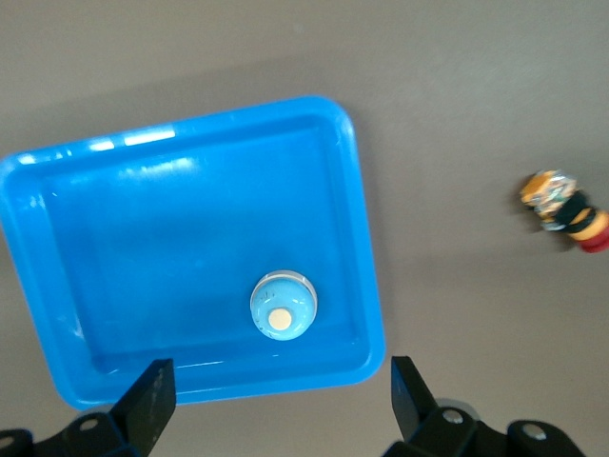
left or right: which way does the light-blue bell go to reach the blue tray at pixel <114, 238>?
left

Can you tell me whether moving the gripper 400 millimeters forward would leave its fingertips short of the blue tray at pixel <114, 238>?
nope

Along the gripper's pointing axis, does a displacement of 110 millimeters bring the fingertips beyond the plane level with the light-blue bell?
nope

